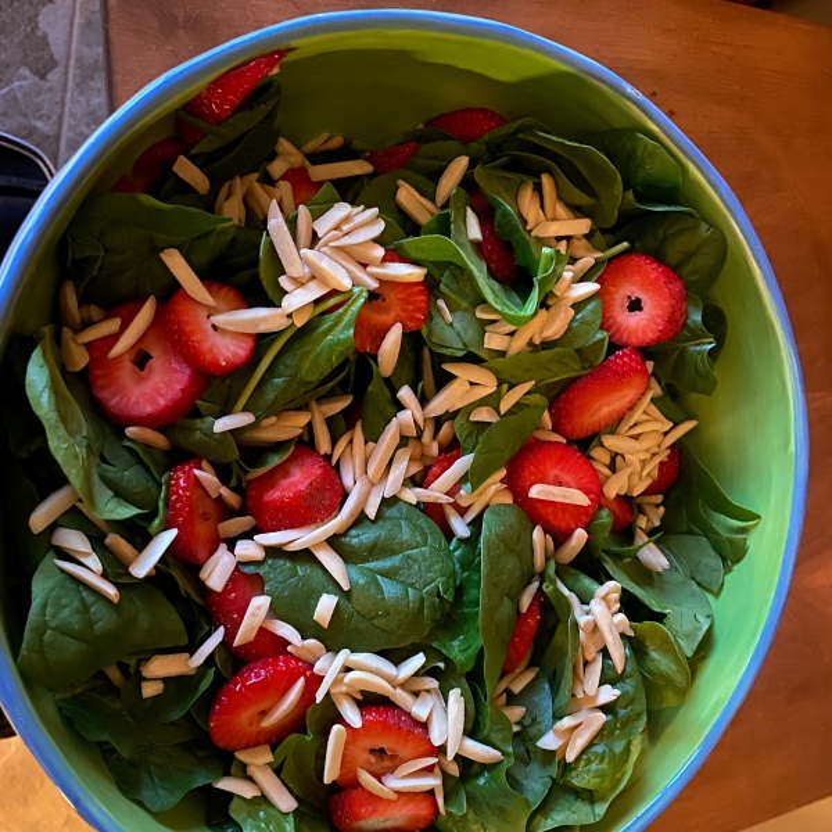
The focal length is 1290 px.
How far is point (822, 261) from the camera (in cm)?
50.7
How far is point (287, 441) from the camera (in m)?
0.405
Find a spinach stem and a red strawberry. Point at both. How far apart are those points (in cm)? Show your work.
Spinach stem: pixel (280, 345), depth ≈ 39.5 cm
Red strawberry: pixel (143, 376), depth ≈ 38.6 cm
Gap across the image ≈ 4.1 cm
Depth gap = 39.5 − 38.6 = 0.9 cm
Distance = √(gap across the image² + depth gap²) = √(4.1² + 0.9²) = 4.2 cm
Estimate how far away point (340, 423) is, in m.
0.415
